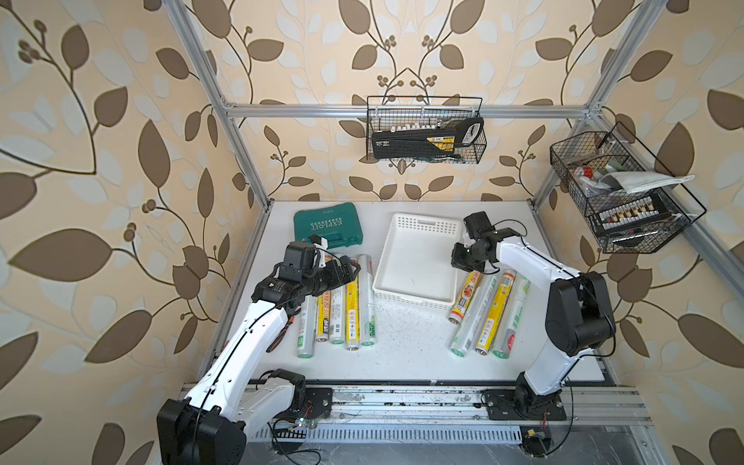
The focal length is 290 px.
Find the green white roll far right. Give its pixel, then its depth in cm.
(511, 316), 86.9 cm
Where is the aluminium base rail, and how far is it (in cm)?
(348, 404), 76.7 cm
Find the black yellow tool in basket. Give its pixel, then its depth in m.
(443, 138), 0.821 m
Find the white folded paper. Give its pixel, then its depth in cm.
(631, 182), 64.6 cm
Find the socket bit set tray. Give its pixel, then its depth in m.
(637, 213), 0.675 m
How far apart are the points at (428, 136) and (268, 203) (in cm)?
78.6
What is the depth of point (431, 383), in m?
0.807
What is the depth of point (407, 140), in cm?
83.0
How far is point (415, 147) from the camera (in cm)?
85.5
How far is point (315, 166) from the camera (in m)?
1.122
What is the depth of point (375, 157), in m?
0.901
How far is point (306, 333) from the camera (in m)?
0.837
